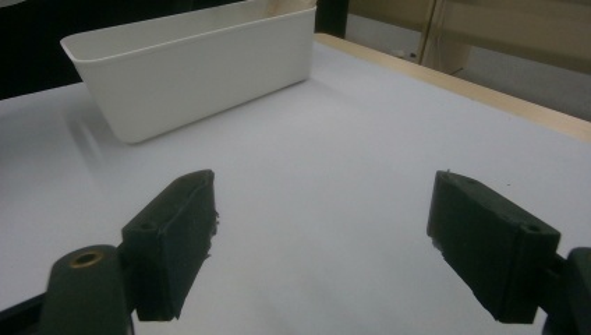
Query: The bin at (195,71) closer than 600 mm to the lens?
Result: Yes
Query: how far apart the spot at (219,172) and the spot at (351,210)
Result: Approximately 125 mm.
Query: Tell me the distance from the viewpoint to the spot at (219,172).
Result: It's 281 mm away.
Query: Tell me which of the spot at (116,254) and the spot at (322,263) sits nearer to the lens.
Result: It looks like the spot at (116,254) is nearer.
Query: Give the depth of the spot at (389,148) relative to the camera.
Result: Roughly 303 mm from the viewpoint.
Query: Who's closer to the camera, the spot at (351,210) or the spot at (584,127)?
Result: the spot at (351,210)
Query: Can you measure the spot at (389,148) to the bin at (195,71)?
Result: It comes to 212 mm.
